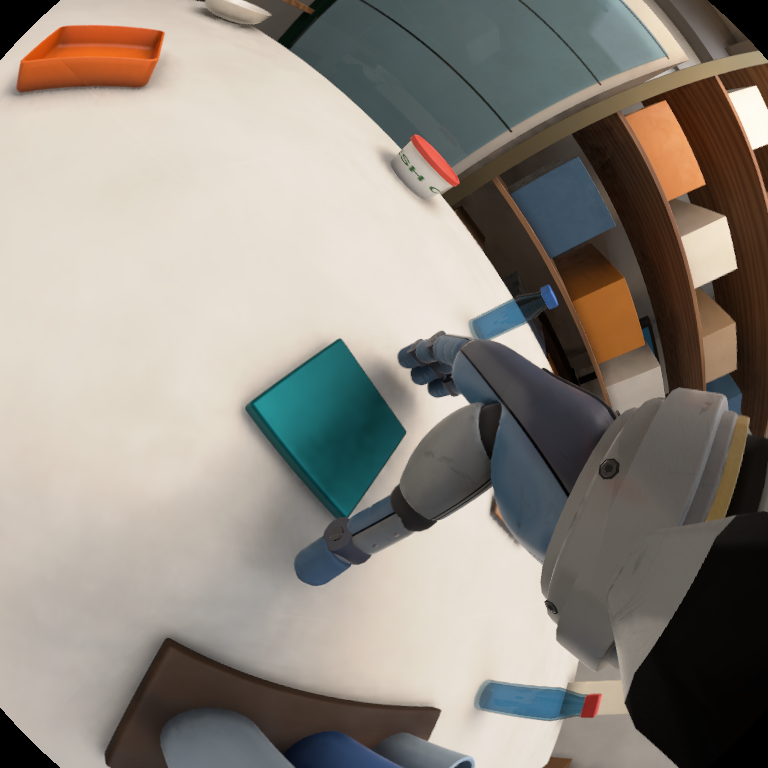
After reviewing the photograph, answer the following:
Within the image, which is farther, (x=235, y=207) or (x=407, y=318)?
(x=407, y=318)

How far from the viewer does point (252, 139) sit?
181 mm

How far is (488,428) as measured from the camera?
0.251ft

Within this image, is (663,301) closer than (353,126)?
No

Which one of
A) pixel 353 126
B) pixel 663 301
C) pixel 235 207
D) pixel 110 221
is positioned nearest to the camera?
pixel 110 221

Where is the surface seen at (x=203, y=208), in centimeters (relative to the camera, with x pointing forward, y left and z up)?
(13.4, 10.6, 10.3)

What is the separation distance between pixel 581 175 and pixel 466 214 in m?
0.722

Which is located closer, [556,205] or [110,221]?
[110,221]

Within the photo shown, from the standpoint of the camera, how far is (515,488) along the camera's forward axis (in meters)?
0.062

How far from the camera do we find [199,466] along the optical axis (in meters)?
0.101

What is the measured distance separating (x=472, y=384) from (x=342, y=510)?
0.083m

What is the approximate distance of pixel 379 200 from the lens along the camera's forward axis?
11.58 inches

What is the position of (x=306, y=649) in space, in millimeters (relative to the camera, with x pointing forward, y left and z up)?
(97, 35, -121)

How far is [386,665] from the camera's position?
0.118m

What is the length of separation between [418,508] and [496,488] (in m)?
0.027

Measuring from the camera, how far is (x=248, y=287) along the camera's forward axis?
0.145 metres

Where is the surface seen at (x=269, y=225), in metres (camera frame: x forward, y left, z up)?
(0.168, 0.074, 0.103)

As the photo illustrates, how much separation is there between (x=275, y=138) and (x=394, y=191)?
6.98 inches

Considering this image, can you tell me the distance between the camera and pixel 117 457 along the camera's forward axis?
3.07 inches

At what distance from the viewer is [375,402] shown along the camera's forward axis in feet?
0.560

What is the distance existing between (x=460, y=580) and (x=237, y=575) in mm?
160

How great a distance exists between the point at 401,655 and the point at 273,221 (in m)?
0.284

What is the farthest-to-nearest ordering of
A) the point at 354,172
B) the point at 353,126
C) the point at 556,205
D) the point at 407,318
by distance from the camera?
1. the point at 556,205
2. the point at 353,126
3. the point at 354,172
4. the point at 407,318
